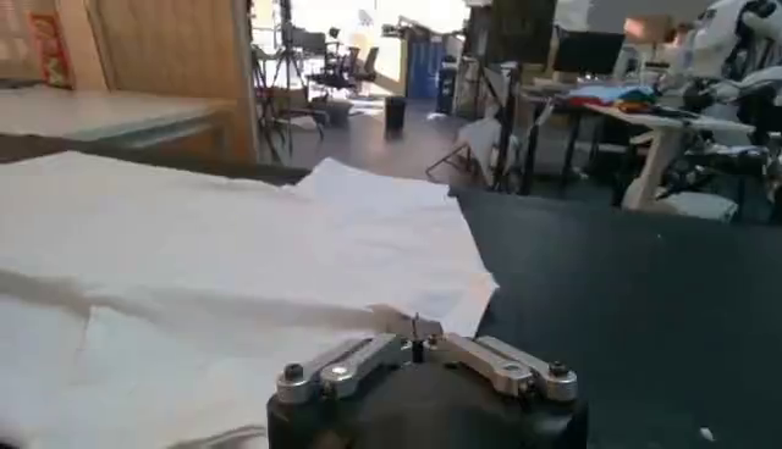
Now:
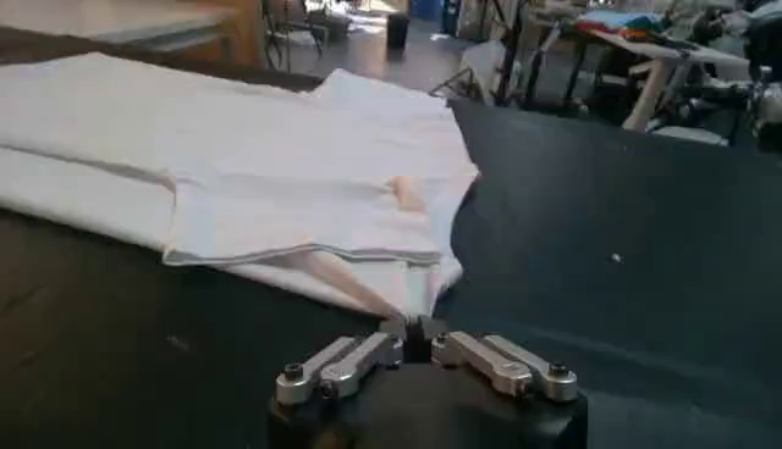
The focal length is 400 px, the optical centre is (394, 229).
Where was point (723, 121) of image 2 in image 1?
[727, 183]
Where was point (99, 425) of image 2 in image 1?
out of view
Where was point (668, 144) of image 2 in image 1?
[710, 229]
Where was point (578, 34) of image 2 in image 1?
[572, 108]
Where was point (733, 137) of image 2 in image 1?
[742, 199]
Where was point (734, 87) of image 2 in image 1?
[745, 153]
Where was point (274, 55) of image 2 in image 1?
[276, 139]
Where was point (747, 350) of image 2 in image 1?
out of view
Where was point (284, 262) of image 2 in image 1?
out of view
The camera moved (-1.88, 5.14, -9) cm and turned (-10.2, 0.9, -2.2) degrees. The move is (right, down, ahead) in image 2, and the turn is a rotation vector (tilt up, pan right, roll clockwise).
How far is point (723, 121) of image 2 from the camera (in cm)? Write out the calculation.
Same point in image 1: (727, 183)
Lens distortion: small
With the camera's turn undone = (727, 183) rotated by (10.2, -0.9, 2.2) degrees = (731, 123)
Disparity in x = 731 - 723 = 8 px, too small to triangulate
Depth by eye ~ 263.6 cm
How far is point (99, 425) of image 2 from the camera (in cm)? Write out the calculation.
Same point in image 1: out of view, so can't triangulate
Depth by eye ~ 18.1 cm
